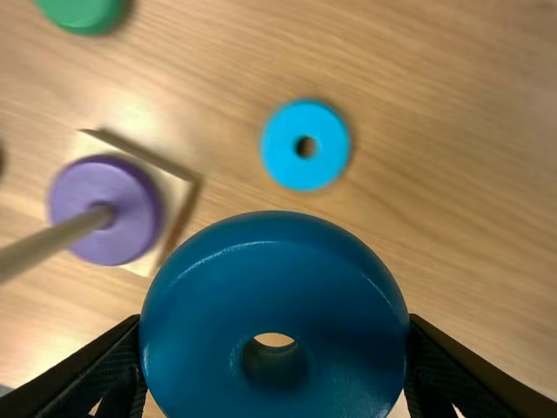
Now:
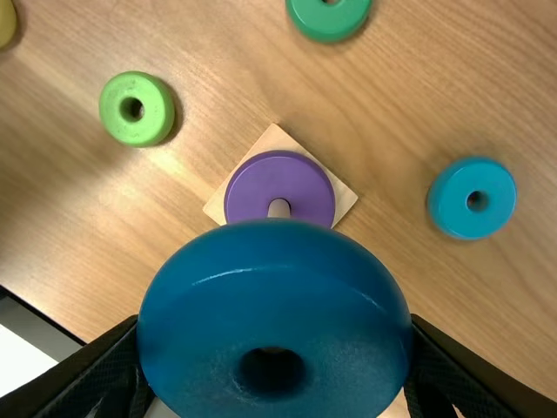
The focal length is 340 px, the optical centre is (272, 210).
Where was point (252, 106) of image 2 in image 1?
[62, 120]
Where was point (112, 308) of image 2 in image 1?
[16, 349]
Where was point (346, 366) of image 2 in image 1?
moved
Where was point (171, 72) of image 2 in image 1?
out of view
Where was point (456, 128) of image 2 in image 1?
[267, 78]
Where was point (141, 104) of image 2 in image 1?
out of view
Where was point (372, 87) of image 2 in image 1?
[166, 64]
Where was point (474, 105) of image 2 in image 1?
[277, 48]
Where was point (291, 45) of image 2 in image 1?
[73, 48]
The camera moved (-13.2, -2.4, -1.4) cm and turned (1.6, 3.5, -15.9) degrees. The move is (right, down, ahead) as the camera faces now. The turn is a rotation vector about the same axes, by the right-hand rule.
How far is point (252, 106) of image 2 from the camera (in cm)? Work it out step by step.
In image 1: (62, 120)
Lens distortion: small
Corrected for the turn = (62, 120) rotated by (-1.6, -3.5, 15.9) degrees = (68, 68)
Disparity in x = 68 - 252 = -184 px
Pixels from centre = 68 - 272 = -204 px
Depth = (focal length · move right - pixels from centre · move ahead) / disparity = (340 · (-13.2) - (-204) · (-1.4)) / (-184) = (-4488 - 285.6) / (-184) = -4773.6 / (-184) = 25.9 cm
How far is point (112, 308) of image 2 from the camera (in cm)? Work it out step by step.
In image 1: (16, 349)
Lens distortion: small
Corrected for the turn = (16, 349) rotated by (-1.6, -3.5, 15.9) degrees = (-53, 284)
Disparity in x = -53 - 112 = -165 px
Pixels from centre = -53 - 272 = -325 px
Depth = (focal length · move right - pixels from centre · move ahead) / disparity = (340 · (-13.2) - (-325) · (-1.4)) / (-165) = (-4488 - 455) / (-165) = -4943 / (-165) = 30.0 cm
